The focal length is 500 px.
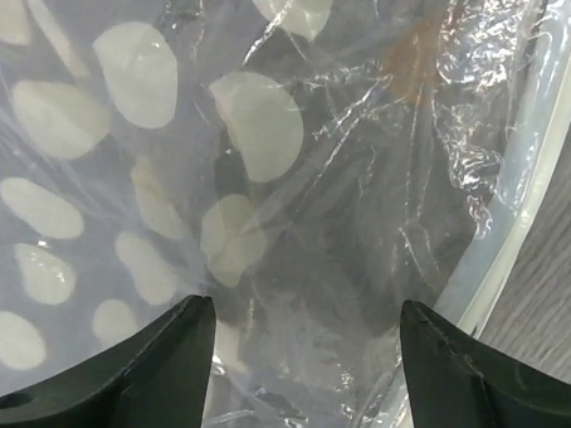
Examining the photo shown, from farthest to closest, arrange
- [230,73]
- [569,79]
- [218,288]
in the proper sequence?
[218,288]
[230,73]
[569,79]

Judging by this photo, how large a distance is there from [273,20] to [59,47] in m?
0.069

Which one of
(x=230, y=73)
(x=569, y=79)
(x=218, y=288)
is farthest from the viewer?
(x=218, y=288)

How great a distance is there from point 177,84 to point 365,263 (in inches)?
3.12

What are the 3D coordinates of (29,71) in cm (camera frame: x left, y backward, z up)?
(8.1, -16.4, 4.5)

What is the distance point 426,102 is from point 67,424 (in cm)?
11.7

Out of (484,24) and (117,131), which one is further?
(117,131)

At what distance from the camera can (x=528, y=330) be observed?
145mm

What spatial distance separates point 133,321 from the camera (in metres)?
0.184

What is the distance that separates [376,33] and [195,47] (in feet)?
0.173

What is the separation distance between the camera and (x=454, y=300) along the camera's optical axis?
149 mm

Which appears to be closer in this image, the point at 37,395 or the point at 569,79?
the point at 37,395

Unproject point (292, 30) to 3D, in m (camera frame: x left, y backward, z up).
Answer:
(-0.002, -0.142, 0.051)

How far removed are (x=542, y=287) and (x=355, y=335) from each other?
0.197 ft

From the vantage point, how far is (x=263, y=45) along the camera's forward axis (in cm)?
14.5

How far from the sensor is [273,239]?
0.160 metres

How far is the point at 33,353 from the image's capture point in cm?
20.1

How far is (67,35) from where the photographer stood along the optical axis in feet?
0.519

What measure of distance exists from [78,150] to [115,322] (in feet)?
0.212

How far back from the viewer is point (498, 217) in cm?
13.9

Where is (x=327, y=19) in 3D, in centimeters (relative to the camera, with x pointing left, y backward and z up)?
(-1.2, -13.9, 5.3)

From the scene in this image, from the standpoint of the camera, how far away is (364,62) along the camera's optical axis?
140 millimetres

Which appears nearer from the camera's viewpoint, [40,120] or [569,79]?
[569,79]
